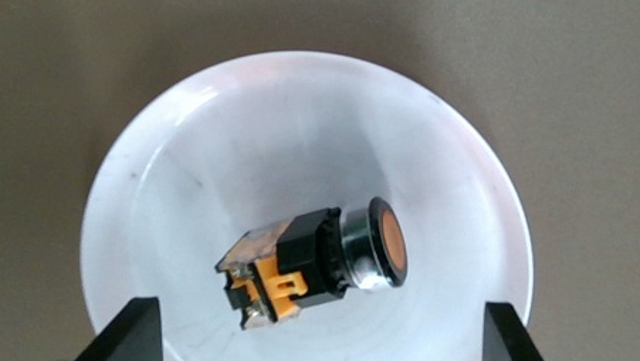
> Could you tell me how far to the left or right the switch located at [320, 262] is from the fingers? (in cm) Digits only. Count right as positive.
-0.5
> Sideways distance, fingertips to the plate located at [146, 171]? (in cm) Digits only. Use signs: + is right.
-8.1
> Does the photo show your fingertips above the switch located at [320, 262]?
no
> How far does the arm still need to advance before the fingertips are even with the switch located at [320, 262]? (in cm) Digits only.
3.6
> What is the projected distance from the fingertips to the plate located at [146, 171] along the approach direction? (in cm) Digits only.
7.3
